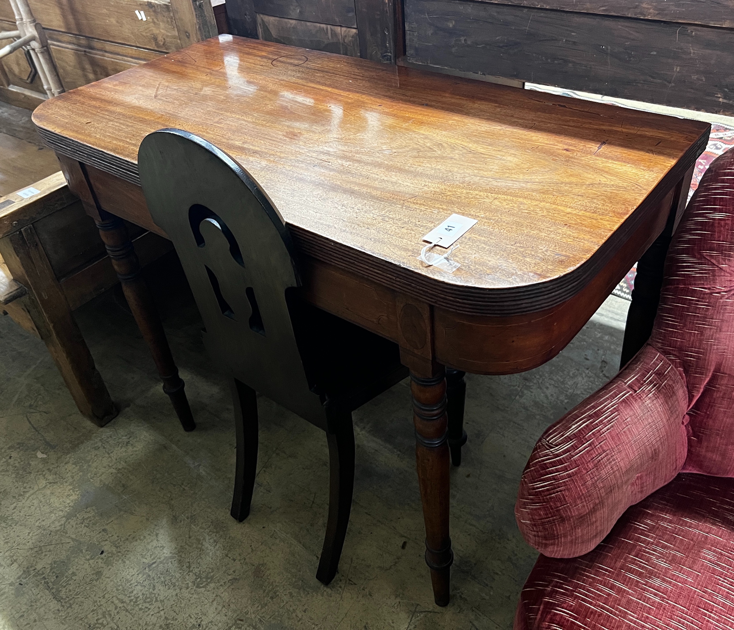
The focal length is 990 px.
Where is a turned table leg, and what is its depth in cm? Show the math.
Pixel: (434, 474)
Edge pixels: (434, 368), (441, 603)
Size in pixels = √((441 - 434)² + (603 - 368)²) = 235 px
Physical size ≈ 40.8 cm
Depth = focal length × physical size / size in pixels = 990 × 40.8 / 235 = 171.9 cm
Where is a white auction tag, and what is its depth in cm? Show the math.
Pixel: (450, 230)
Edge pixels: (428, 241), (476, 219)
Size in pixels = √((476 - 428)² + (241 - 219)²) = 53 px
Physical size ≈ 8.1 cm
Depth = focal length × physical size / size in pixels = 990 × 8.1 / 53 = 151.3 cm
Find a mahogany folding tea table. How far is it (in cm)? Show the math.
Pixel: (393, 194)
Edge pixels: (33, 117), (660, 272)
Size in pixels = √((660 - 33)² + (272 - 117)²) = 646 px
Physical size ≈ 110.8 cm
Depth = focal length × physical size / size in pixels = 990 × 110.8 / 646 = 169.8 cm
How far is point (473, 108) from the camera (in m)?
1.91
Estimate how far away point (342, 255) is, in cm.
153.6
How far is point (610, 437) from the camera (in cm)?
149.1
